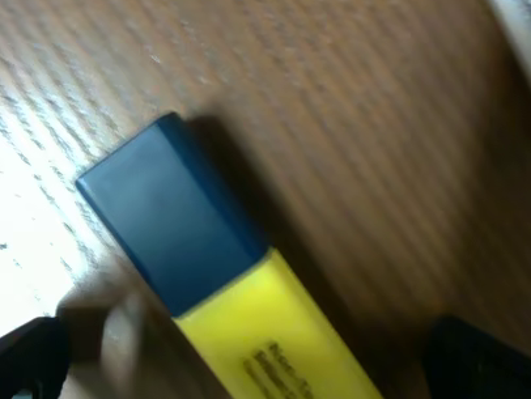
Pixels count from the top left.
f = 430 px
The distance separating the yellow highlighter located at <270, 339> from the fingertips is 17 mm.
